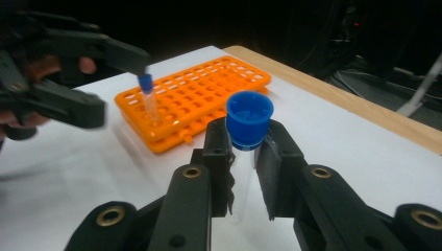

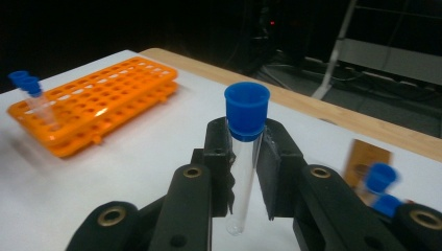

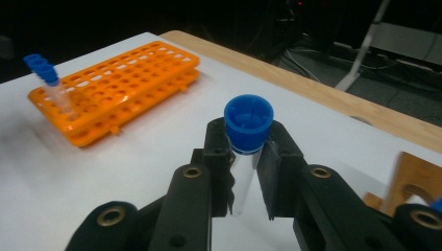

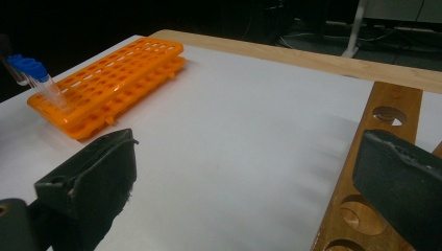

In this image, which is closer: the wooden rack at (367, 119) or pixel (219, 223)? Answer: the wooden rack at (367, 119)
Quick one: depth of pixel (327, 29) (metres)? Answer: 1.871 meters
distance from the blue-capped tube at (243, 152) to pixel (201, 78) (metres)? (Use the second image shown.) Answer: 0.438 meters
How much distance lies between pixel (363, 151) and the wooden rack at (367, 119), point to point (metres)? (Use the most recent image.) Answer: 0.112 meters
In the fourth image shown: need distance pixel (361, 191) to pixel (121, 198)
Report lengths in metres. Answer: 0.084 meters
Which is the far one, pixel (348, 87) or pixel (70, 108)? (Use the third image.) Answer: pixel (348, 87)
